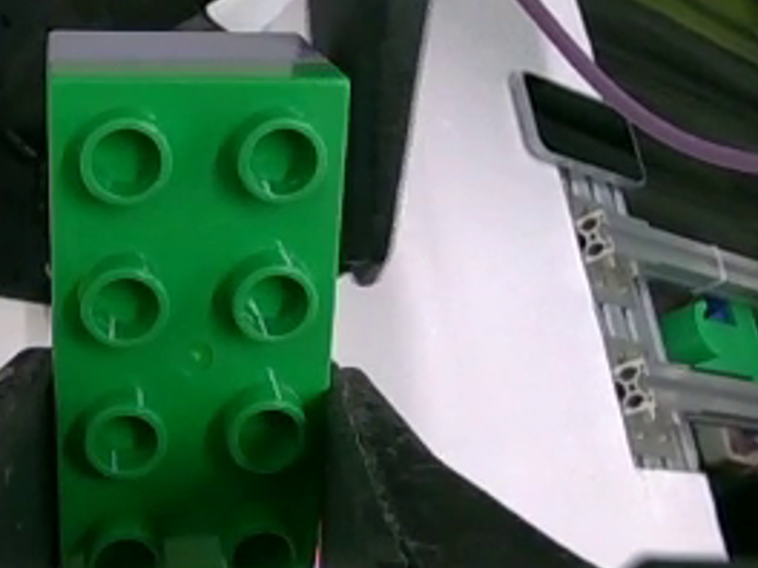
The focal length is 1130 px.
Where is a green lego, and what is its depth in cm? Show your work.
Pixel: (193, 142)
Endpoints: (53, 312), (334, 312)
Span in pixels = 334 - 53 = 281 px
Real span ≈ 3.2 cm
Depth = focal length × real span / span in pixels = 1130 × 3.2 / 281 = 12.9 cm
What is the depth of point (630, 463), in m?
0.786
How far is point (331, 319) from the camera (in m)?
0.129
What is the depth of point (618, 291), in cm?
86.5
